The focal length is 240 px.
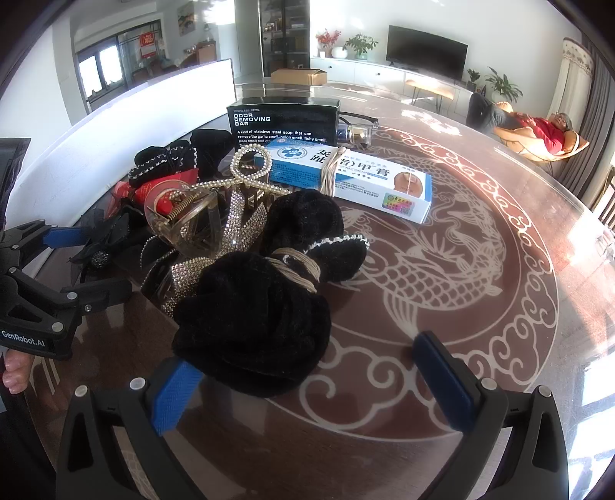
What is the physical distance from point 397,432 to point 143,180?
0.252m

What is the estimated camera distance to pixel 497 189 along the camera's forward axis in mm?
205

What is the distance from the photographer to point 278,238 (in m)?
0.118

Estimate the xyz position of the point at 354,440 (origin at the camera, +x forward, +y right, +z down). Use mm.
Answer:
(85, 19, 80)

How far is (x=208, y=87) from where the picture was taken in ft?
0.866

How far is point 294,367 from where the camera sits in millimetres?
88

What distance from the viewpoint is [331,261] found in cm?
12.1

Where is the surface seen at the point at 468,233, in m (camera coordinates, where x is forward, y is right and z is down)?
(0.160, 0.126, -0.025)

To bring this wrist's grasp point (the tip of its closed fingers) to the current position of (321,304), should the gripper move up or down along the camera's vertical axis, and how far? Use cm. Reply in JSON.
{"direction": "up", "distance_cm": 1.9}

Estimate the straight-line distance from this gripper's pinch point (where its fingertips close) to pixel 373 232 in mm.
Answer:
77

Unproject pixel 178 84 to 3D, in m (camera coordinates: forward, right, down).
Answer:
(0.217, -0.185, -0.249)

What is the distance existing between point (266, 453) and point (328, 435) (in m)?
0.030

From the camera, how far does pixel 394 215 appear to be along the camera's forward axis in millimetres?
168

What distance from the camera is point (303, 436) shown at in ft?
0.284

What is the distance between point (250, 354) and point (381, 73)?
9.457ft

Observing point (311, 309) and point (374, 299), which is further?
point (374, 299)

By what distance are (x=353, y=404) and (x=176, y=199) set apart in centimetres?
14.0

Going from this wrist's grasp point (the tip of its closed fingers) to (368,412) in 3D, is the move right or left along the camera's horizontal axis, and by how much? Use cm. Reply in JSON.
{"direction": "right", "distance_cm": 2.6}

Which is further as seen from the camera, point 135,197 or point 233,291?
point 135,197

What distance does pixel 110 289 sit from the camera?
10.5 centimetres

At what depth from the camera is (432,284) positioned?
0.133 meters

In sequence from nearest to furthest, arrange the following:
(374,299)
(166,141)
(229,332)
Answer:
(229,332)
(374,299)
(166,141)

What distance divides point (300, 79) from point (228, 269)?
9.531 feet

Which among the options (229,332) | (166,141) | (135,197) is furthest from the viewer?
(166,141)

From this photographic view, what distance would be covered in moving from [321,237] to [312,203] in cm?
1.9

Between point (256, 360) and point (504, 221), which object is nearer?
point (256, 360)

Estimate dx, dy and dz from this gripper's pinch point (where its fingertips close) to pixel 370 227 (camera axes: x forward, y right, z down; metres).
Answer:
(0.032, 0.040, -0.062)
